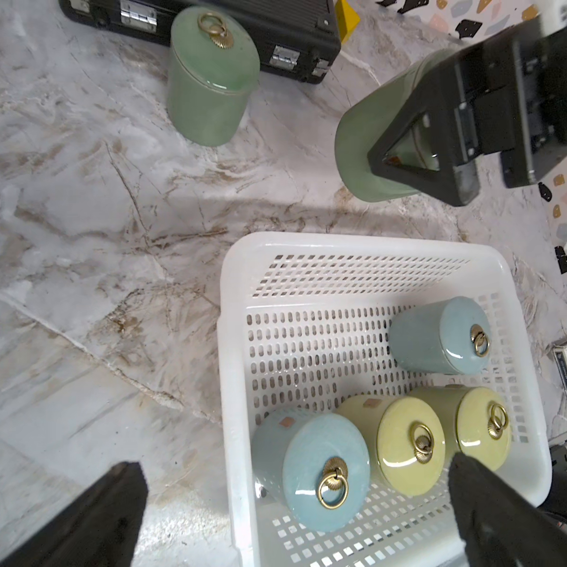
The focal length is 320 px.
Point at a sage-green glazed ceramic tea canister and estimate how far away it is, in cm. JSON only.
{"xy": [213, 72], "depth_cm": 27.3}
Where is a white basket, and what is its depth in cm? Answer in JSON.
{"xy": [313, 292], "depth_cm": 34.5}
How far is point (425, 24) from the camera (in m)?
0.592
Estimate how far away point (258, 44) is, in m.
0.364
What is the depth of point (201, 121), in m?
0.315
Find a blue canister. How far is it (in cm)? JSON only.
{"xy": [310, 453], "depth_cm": 24.1}
